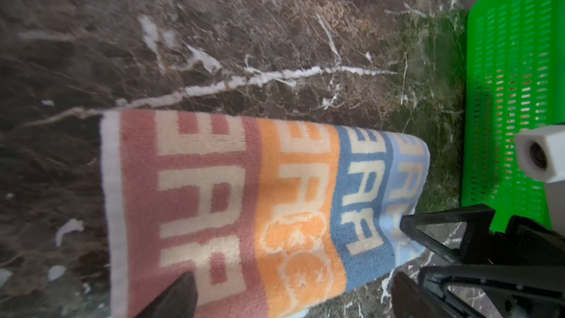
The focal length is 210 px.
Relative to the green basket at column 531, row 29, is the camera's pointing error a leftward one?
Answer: yes
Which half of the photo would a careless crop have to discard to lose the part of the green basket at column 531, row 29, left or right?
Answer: right
